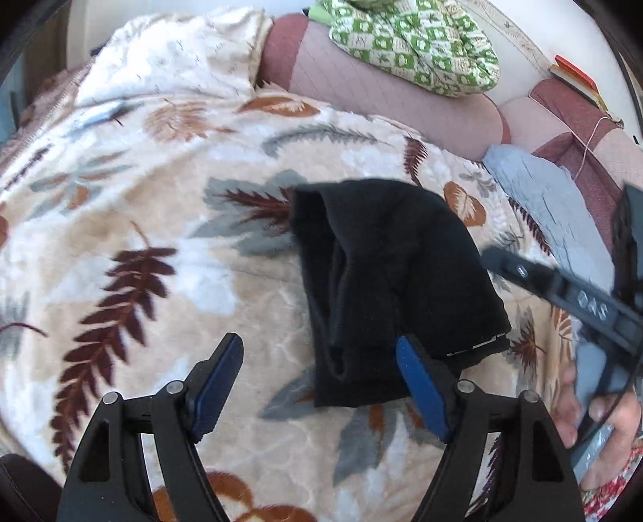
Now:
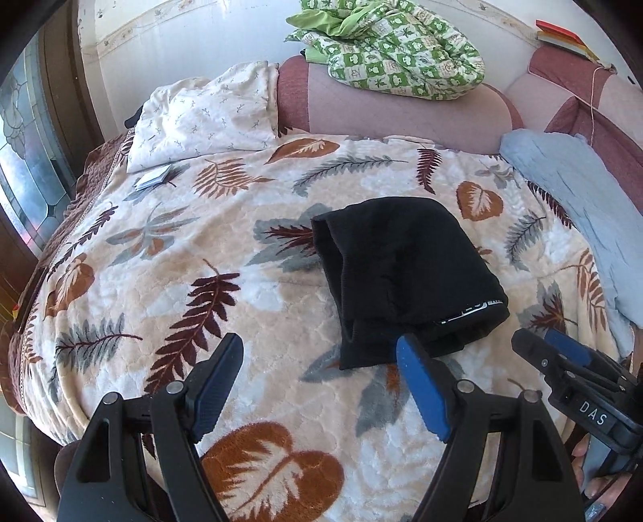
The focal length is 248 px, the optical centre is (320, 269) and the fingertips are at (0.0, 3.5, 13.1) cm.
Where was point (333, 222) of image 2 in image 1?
[332, 200]
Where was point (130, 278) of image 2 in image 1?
[39, 242]
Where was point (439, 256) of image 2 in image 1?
[451, 267]
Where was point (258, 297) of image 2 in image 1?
[200, 290]
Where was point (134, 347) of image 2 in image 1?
[37, 346]
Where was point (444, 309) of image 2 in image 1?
[452, 338]
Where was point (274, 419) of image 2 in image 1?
[225, 469]
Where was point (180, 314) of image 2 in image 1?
[93, 302]
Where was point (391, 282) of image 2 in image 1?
[397, 293]
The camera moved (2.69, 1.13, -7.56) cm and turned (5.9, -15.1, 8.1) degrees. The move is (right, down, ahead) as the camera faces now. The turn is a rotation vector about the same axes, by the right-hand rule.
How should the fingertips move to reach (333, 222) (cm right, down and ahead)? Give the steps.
Match in image 1: (332, 200)
Lens distortion: small
With the camera's turn undone = (332, 200) rotated by (-5.9, 15.1, -8.1) degrees = (390, 219)
Disparity in x = 390 - 333 = 57 px
Pixels from centre = 390 - 320 = 70 px
Depth = (focal length * move right - pixels from centre * move ahead) / disparity = (248 * 2.69 - 70 * (-7.56)) / 57 = (667.12 - (-529.2)) / 57 = 1196.32 / 57 = 21.0 cm
Right of the camera = (x - centre x) * depth / focal length = (333 - 320) * 21.0 / 248 = 1.1 cm
Down from the camera = (y - centre y) * depth / focal length = (222 - 269) * 21.0 / 248 = -4.0 cm
From the fingertips = (right, down, depth) - fingertips = (1.1, -4.0, 21.0) - (0.0, 3.5, 13.1) = (1.1, -7.5, 7.9) cm
Between the fingers? no
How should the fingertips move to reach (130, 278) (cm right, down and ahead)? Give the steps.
Match in image 1: (39, 242)
Lens distortion: too large to triangulate
Depth by eye ≈ 24.4 cm
Right of the camera ≈ -24.0 cm
Down from the camera ≈ 1.1 cm
From the fingertips = (right, down, depth) - fingertips = (-24.0, 1.1, 24.4) - (0.0, 3.5, 13.1) = (-24.0, -2.4, 11.3) cm
Between the fingers? no
